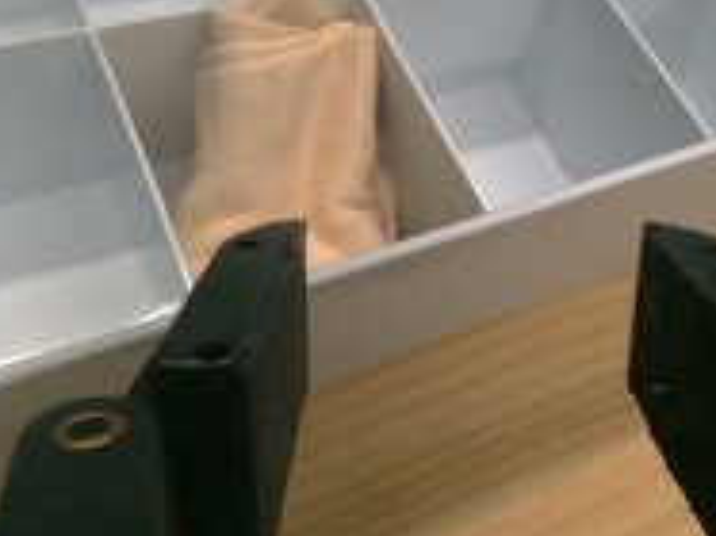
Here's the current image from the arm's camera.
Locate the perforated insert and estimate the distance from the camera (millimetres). No perforated insert in view, so I can't say.
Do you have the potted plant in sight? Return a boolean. false
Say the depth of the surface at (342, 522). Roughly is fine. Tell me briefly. The surface at (342, 522) sits about 192 mm away.
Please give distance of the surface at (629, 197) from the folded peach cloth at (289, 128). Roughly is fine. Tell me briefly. Roughly 74 mm in a straight line.
